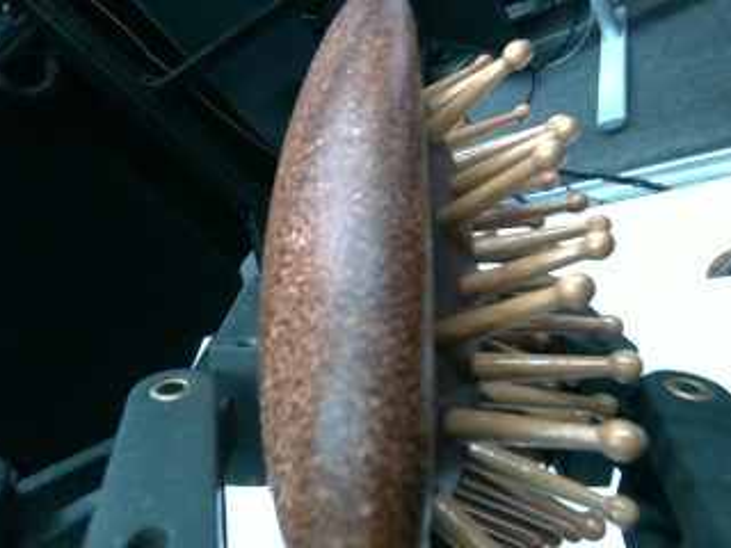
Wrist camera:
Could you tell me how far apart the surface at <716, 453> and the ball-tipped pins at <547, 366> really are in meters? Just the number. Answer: 0.02
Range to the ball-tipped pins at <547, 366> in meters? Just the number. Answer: 0.07
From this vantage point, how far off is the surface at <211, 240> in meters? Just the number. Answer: 1.63
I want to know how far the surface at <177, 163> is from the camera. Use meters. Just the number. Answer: 1.53
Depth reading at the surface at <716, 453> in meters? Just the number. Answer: 0.06
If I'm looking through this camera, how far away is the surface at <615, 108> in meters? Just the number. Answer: 1.25
